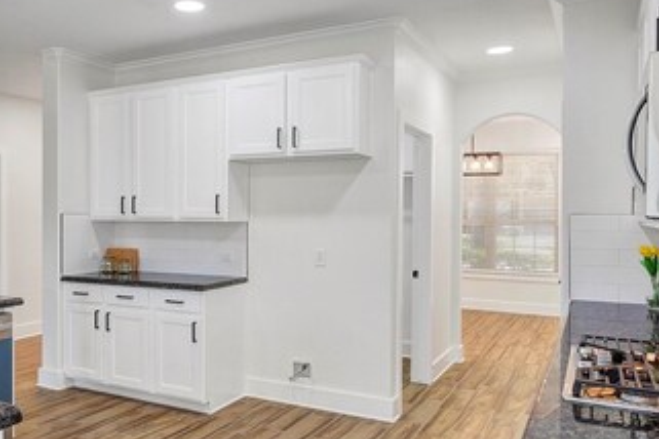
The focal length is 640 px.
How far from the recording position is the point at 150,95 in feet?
15.2

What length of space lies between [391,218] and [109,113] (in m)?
2.30

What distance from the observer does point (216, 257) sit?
4.80 meters

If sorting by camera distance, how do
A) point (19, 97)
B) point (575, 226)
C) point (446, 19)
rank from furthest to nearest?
point (19, 97) → point (446, 19) → point (575, 226)

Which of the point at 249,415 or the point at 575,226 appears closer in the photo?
the point at 575,226

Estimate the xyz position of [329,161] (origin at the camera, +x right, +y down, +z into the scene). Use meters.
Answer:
(-0.02, -0.40, 4.41)

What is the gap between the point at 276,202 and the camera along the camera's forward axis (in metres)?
4.62

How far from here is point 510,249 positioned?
9.16 meters

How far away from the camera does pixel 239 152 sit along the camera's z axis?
437 cm

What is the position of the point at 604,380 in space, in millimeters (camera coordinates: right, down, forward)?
(745, 449, 1966)

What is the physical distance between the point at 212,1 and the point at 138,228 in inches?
85.1

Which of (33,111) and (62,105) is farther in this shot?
(33,111)

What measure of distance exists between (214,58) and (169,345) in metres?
2.18

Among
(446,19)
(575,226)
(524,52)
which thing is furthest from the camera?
(524,52)

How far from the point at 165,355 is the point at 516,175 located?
6.21 metres

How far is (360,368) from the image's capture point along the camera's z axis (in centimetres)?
437

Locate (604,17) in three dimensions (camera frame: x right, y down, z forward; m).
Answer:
(1.41, -1.07, 3.69)

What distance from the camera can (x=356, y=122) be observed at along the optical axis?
4061 millimetres

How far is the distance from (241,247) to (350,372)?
1179 millimetres

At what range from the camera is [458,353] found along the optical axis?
20.0 ft

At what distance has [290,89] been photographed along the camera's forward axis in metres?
4.22

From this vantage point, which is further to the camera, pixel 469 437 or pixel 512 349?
pixel 512 349

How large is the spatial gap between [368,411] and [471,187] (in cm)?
556
